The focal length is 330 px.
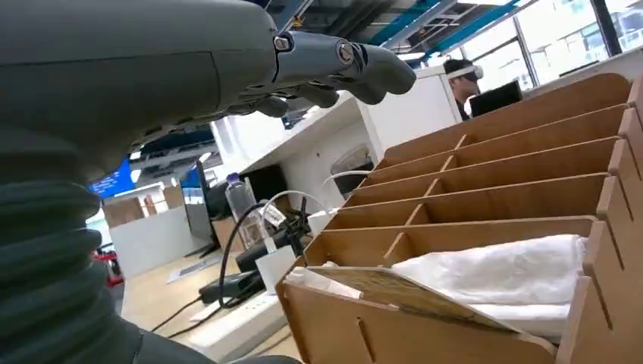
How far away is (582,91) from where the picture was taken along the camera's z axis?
0.595ft

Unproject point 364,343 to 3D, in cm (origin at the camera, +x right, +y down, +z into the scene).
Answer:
(1.9, 8.1, 16.4)

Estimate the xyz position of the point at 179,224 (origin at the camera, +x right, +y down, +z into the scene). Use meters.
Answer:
(-0.623, 0.173, 1.367)

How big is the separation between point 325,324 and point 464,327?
97 mm

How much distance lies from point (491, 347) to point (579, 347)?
25 millimetres

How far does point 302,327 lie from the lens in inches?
8.57

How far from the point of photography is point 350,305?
0.540 feet

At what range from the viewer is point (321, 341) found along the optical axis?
0.202m

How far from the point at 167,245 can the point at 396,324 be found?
138.3 cm

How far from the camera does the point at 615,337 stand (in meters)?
0.105

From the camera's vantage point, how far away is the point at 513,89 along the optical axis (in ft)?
7.983

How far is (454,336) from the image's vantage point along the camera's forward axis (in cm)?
11.9

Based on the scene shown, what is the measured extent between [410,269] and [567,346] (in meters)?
0.088

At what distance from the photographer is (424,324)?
5.12 inches

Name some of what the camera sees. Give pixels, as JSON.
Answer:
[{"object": "white plastic bag", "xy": [500, 269]}, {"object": "brownish card", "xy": [394, 291]}]
